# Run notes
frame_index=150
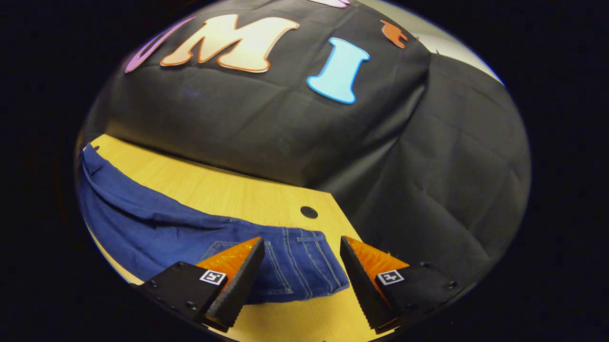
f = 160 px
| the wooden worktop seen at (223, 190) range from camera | 349 mm |
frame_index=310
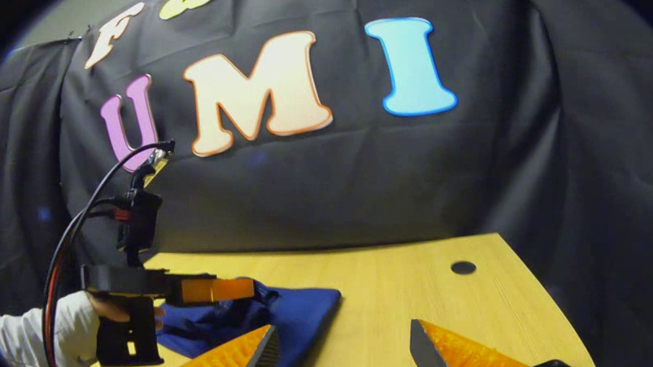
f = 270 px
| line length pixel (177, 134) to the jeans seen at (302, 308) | 612 mm |
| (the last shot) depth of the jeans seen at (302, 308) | 406 mm |
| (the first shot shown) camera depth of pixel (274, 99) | 352 mm |
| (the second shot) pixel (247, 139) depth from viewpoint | 626 mm |
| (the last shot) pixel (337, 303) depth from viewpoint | 450 mm |
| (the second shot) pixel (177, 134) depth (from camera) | 642 mm |
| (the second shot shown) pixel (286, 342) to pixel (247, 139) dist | 517 mm |
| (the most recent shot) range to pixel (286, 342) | 311 mm |
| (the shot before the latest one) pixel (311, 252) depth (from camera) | 250 mm |
